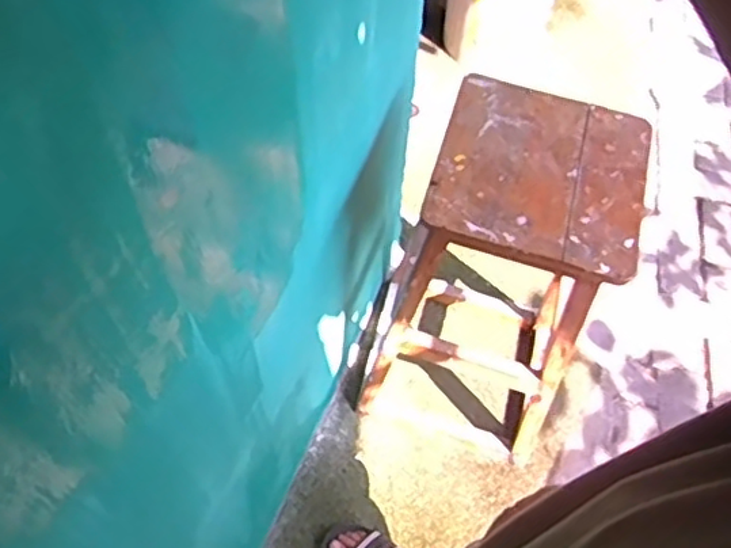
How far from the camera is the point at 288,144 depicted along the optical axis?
87.7 centimetres

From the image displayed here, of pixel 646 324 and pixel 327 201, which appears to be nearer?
pixel 327 201

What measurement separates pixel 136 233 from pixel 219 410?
1.306 ft

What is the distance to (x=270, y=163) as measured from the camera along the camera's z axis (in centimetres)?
85.2

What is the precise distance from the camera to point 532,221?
3.452 feet

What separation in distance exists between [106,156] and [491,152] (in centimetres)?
69.7

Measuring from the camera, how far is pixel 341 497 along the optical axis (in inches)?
62.11

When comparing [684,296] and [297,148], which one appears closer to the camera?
[297,148]

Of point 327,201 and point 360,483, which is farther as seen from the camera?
point 360,483

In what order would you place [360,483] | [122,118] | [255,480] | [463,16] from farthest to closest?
[463,16] → [360,483] → [255,480] → [122,118]

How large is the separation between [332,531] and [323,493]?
7.9 centimetres

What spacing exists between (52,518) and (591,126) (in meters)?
0.913

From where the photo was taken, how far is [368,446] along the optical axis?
163.2cm

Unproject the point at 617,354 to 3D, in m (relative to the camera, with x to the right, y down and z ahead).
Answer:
(0.611, 0.196, 1.853)

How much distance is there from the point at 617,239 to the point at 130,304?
2.275 ft

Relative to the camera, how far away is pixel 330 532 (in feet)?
5.031

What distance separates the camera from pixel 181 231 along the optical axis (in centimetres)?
67.6

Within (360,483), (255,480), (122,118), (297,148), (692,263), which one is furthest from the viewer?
(692,263)

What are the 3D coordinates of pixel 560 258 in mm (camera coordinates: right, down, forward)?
(263, -21, 1027)

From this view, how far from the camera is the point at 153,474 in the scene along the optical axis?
2.655 ft

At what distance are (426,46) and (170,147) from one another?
69.52 inches

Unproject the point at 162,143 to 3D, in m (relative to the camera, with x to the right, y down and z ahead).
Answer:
(-0.161, -0.104, 0.599)

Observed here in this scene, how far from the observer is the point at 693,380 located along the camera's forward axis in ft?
5.900
